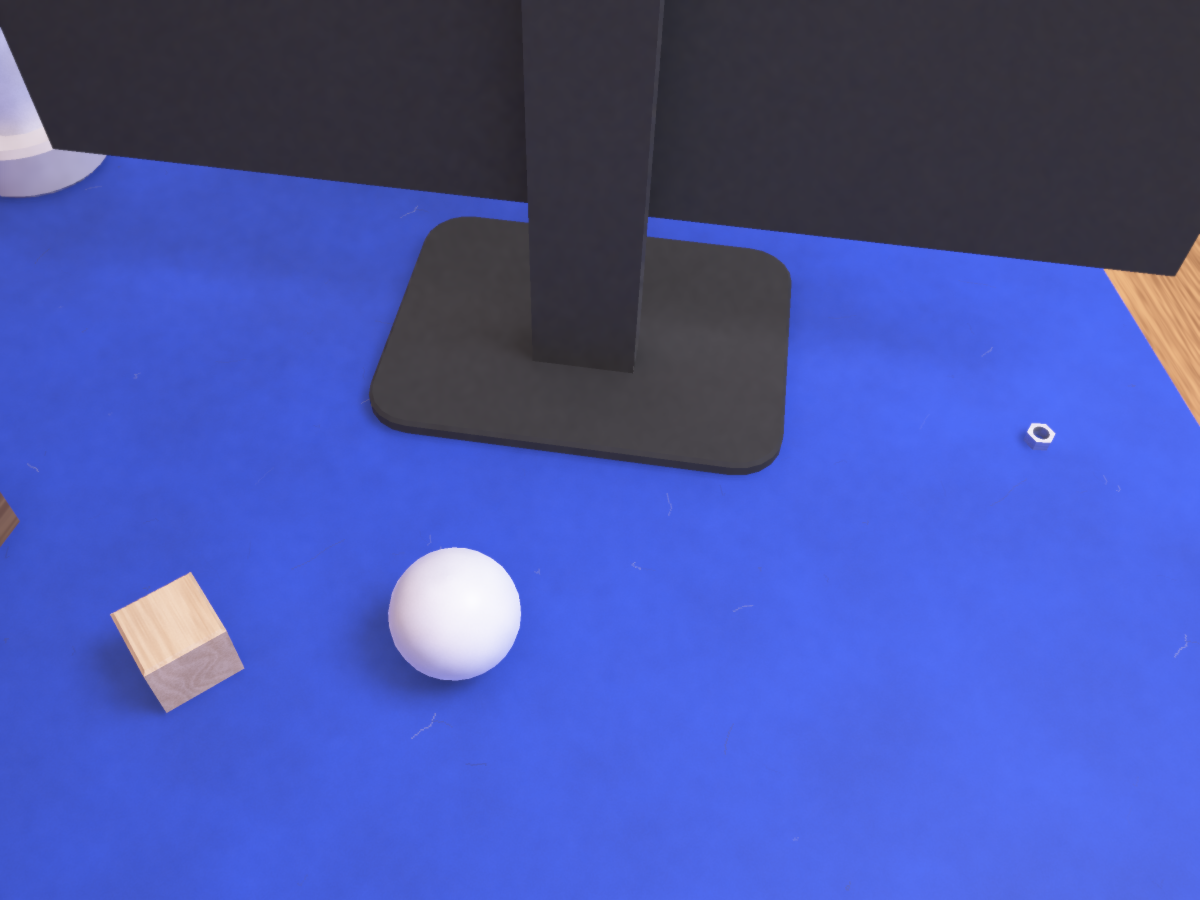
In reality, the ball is 5 centimeters wide.
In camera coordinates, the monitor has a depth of 48 centimeters.
